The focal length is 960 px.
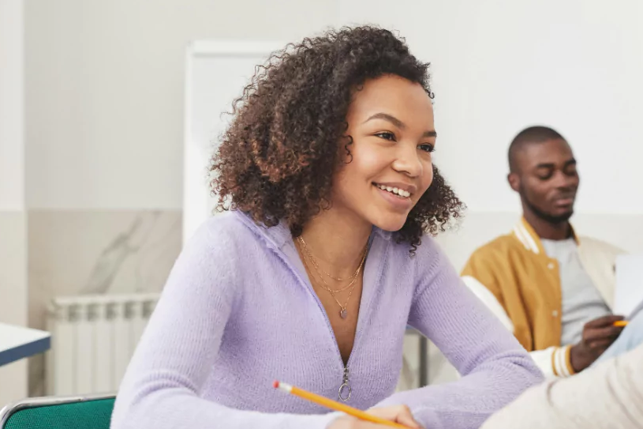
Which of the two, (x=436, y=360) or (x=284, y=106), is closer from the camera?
(x=284, y=106)

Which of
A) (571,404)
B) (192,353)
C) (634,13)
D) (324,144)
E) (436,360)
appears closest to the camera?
(571,404)

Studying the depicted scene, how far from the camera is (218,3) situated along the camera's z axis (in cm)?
516

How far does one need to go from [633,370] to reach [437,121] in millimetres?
4074

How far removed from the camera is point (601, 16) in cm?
408

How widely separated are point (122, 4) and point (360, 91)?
11.7 feet

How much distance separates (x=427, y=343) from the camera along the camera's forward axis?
4764 mm

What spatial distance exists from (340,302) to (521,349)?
0.33 meters

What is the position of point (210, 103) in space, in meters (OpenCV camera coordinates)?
(-0.54, -0.53, 4.68)

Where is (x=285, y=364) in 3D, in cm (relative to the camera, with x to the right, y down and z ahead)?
(-6, 24, 153)

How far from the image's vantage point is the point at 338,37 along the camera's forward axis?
5.57 feet

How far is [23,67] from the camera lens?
14.4 ft

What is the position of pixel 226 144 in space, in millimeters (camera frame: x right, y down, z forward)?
(-170, -125, 1741)

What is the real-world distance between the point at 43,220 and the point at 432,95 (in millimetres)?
3303

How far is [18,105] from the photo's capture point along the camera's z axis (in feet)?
14.2

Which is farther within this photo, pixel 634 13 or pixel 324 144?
pixel 634 13

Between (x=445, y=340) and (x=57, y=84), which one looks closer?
(x=445, y=340)

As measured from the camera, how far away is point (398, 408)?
1.16 meters

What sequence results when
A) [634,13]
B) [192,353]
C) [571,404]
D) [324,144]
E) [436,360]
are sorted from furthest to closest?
[436,360]
[634,13]
[324,144]
[192,353]
[571,404]

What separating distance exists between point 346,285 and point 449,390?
11.0 inches

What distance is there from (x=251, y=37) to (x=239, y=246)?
386cm

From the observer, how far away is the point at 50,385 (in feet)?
14.9

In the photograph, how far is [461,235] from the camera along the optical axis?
15.7ft
